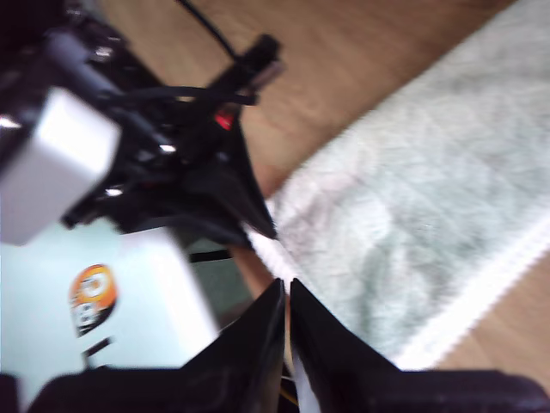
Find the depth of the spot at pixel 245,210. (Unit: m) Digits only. 0.226
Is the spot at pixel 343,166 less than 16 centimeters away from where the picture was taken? nope
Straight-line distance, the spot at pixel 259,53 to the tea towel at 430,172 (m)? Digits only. 0.128
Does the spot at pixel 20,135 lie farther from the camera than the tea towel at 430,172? nope
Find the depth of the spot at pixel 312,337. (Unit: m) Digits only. 0.090
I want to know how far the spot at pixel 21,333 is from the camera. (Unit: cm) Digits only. 27.1
